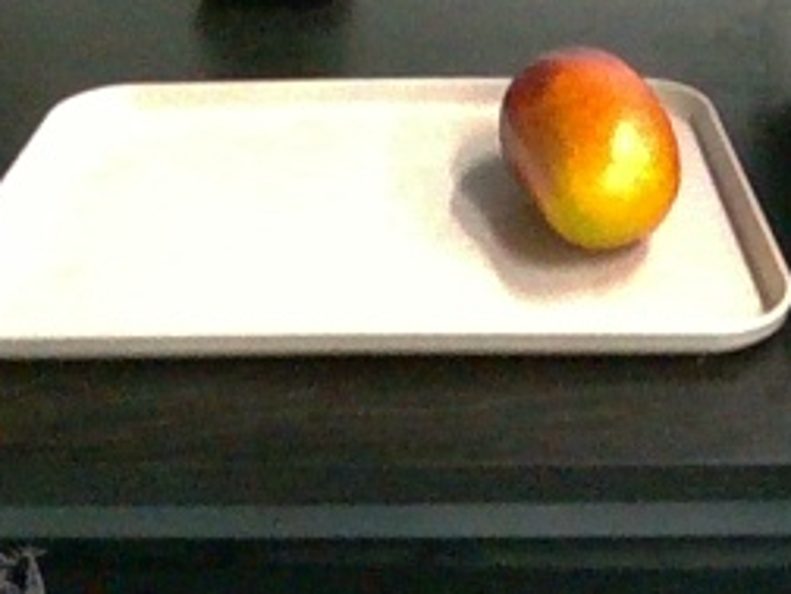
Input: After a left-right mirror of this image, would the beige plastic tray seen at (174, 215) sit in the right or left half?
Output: Right
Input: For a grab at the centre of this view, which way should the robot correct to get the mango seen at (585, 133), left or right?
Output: Right
